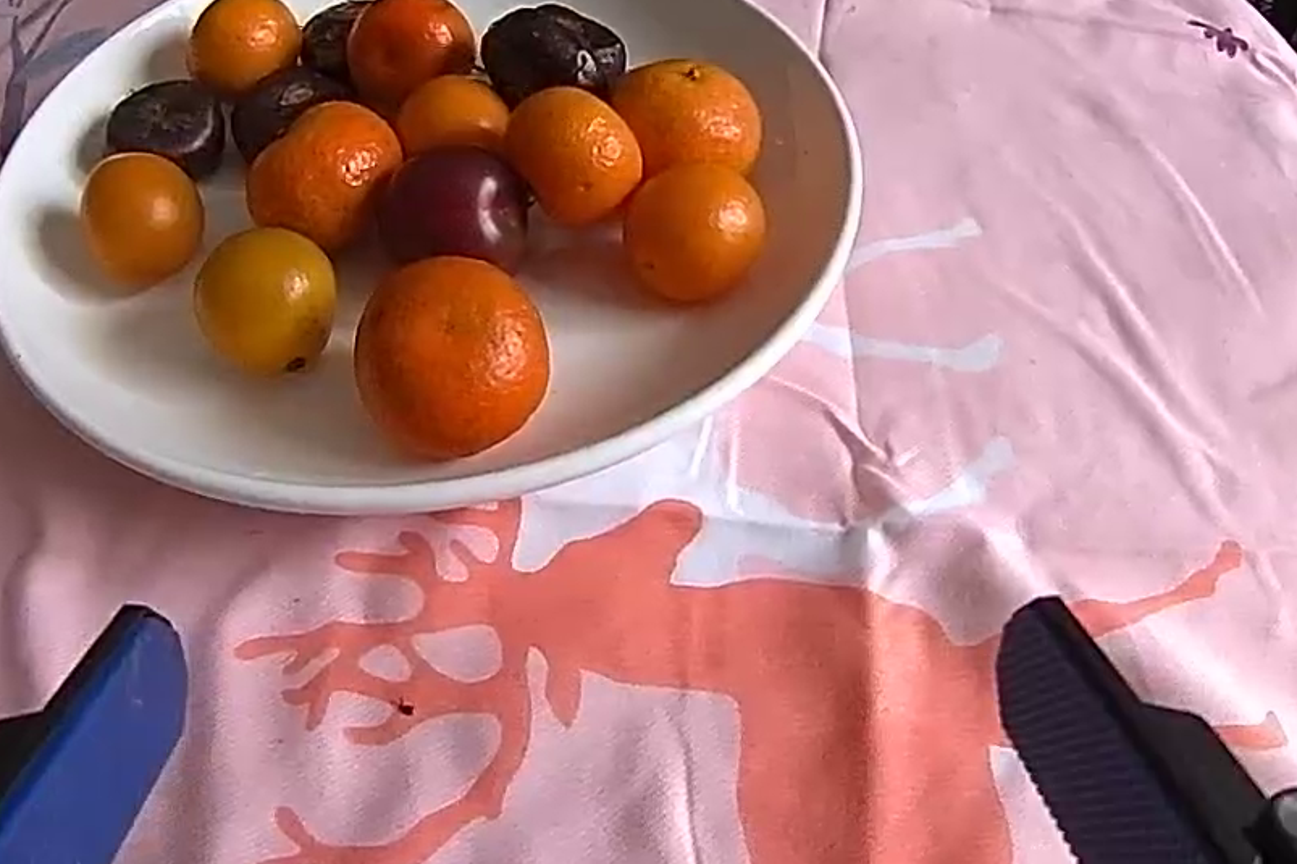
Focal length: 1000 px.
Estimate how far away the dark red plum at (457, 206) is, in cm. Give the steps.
Actual size ≈ 3.8 cm
Edge pixels: (381, 202), (529, 211)
Size in pixels = sqrt((529 - 381)^2 + (211 - 202)^2) = 148 px
Depth = focal length * actual size / size in pixels = 1000 * 3.8 / 148 = 25.7 cm
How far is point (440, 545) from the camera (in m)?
0.222
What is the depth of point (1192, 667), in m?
0.189
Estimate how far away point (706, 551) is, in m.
0.222
